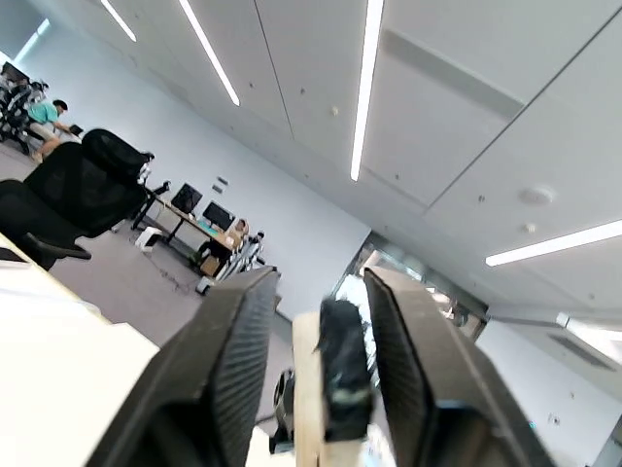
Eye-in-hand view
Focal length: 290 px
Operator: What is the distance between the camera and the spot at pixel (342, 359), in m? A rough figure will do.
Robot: 0.08 m.
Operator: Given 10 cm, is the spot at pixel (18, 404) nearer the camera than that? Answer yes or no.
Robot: No.
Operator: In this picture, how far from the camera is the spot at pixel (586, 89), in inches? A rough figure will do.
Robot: 61 in.
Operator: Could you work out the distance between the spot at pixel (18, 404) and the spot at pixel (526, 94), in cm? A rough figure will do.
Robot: 243 cm.
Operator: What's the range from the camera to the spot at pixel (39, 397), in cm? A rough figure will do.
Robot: 38 cm.
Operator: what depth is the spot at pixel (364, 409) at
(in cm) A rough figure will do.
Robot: 8 cm.
